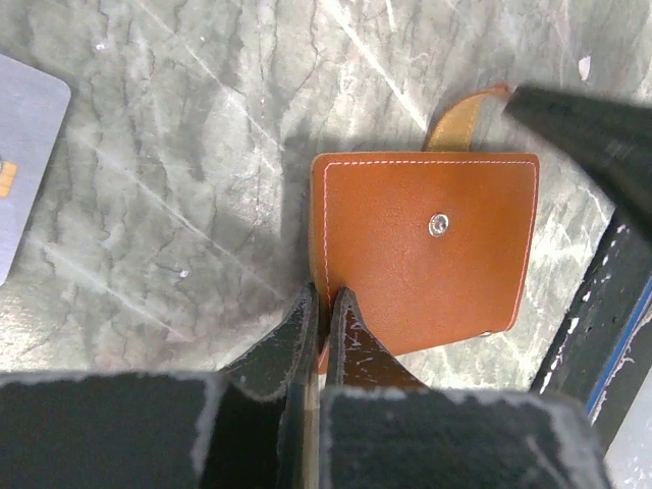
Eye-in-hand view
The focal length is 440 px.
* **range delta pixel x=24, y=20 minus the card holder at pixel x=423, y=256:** -6.1 cm.
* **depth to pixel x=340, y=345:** 9.3 cm.
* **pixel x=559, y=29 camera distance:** 17.2 cm.
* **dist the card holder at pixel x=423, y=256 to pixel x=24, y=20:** 13.2 cm.
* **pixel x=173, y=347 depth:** 14.2 cm.
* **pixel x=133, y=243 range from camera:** 12.7 cm.
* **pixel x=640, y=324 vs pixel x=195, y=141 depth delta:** 14.8 cm.
